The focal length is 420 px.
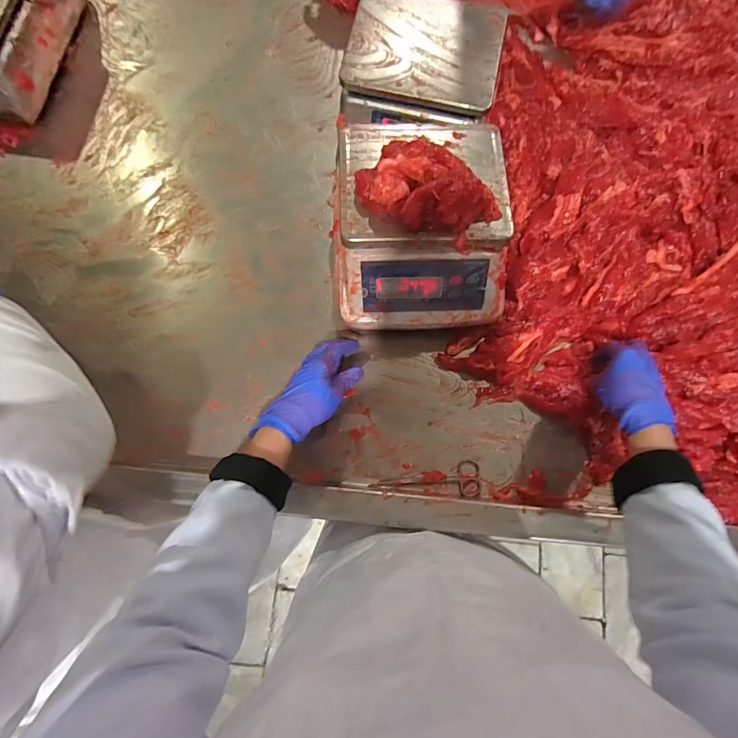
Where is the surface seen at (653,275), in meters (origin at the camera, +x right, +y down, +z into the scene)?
(0.408, -0.134, 0.571)

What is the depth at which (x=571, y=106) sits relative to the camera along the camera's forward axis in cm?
66.9

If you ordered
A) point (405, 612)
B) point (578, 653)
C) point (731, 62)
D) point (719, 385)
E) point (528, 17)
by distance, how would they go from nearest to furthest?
point (578, 653) → point (405, 612) → point (719, 385) → point (731, 62) → point (528, 17)

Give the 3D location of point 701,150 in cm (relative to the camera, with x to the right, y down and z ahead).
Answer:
(46.5, -30.3, 55.5)

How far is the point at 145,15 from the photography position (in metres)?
0.79

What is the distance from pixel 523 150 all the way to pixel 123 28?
2.428ft

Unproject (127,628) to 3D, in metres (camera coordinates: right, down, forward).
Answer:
(-0.172, 0.187, 0.310)

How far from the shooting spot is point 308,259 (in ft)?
2.19

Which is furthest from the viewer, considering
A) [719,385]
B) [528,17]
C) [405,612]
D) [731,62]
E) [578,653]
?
[528,17]

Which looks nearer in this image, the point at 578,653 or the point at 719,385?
the point at 578,653

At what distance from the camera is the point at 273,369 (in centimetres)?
62.0

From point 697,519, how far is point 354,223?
1.518 feet

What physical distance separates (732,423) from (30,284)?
1021 millimetres

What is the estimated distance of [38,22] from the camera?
0.71 metres

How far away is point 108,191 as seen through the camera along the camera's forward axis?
711mm

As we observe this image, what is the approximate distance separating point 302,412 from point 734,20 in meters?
0.95

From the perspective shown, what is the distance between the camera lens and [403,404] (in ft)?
1.95

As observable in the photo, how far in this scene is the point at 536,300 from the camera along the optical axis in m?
0.60

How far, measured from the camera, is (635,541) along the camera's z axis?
385mm

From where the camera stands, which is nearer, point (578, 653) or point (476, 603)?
point (578, 653)

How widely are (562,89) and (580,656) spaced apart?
2.694 ft

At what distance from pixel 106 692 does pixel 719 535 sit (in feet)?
1.57
